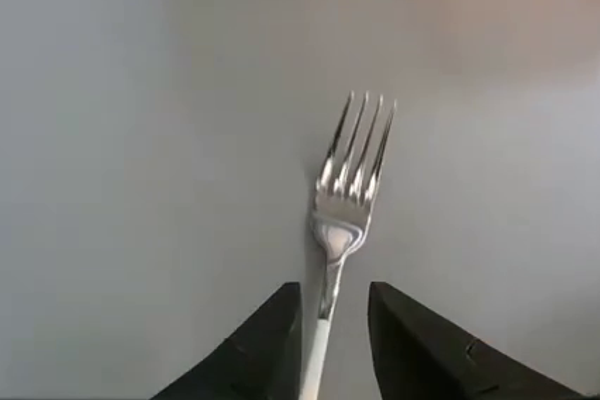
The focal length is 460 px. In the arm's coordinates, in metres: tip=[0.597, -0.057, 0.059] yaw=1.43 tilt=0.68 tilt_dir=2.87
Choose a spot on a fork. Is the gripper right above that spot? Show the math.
Fork: at (340, 231)
Going straight down, the gripper lands at: (322, 323)
Gap right in the image ≈ 0.007 m
Gap up in the image ≈ 0.031 m
Image right, in the arm's axes = (cos(yaw), sin(yaw)) = (cos(1.43), sin(1.43)) = (0.140, 0.990)
Image up, in the arm's axes = (-sin(yaw), cos(yaw)) = (-0.990, 0.140)
Move = gap right × image right + gap up × image up = 0.007 × (0.140, 0.990) + 0.031 × (-0.990, 0.140) = (-0.030, 0.011) m
Goal = tip + move = (0.597, -0.057) + (-0.030, 0.011) = (0.567, -0.046) m
Distance to move = √((-0.030)² + 0.011²) = 0.032 m
Lined up (within 0.02 m)? 0.032 ≥ 0.02, so no
